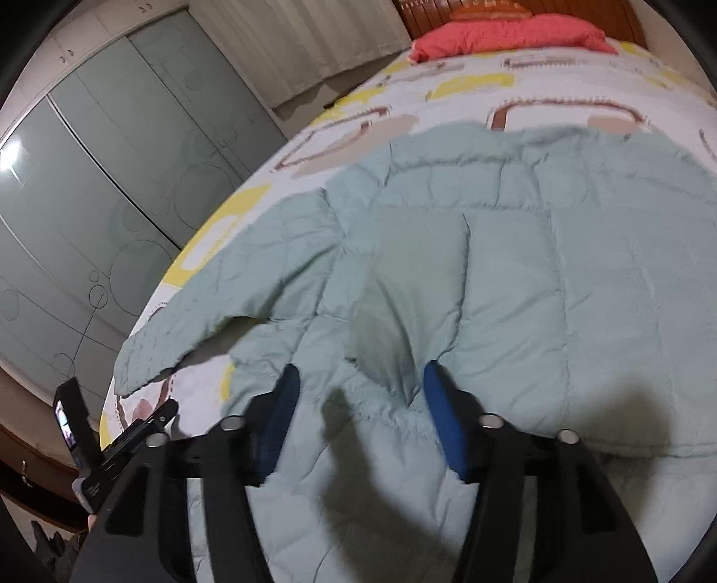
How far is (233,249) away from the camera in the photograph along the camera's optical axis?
0.30 metres

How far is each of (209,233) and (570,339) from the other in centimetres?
56.2

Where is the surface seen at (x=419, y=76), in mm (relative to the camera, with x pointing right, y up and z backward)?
(166, 670, -608)

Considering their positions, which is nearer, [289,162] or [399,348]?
[399,348]

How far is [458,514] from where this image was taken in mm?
80

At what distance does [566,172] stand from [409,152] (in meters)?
0.15

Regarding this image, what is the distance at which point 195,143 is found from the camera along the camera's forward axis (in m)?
1.51

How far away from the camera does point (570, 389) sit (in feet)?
0.29

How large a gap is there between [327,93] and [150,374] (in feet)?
6.98

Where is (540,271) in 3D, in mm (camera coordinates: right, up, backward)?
(95, 16, -127)

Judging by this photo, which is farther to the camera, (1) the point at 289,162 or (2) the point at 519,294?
(1) the point at 289,162

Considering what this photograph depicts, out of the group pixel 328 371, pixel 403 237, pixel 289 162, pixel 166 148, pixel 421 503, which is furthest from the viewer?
pixel 166 148

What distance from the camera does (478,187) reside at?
17.8cm

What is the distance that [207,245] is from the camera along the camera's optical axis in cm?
43.0

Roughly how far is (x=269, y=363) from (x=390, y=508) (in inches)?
4.68

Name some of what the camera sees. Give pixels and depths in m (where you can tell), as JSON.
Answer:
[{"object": "pale green quilted jacket", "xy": [515, 278], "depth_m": 0.132}, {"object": "small lit screen", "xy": [64, 424]}]

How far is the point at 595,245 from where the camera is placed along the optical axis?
11.7 centimetres

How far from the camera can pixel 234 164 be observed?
181.5cm
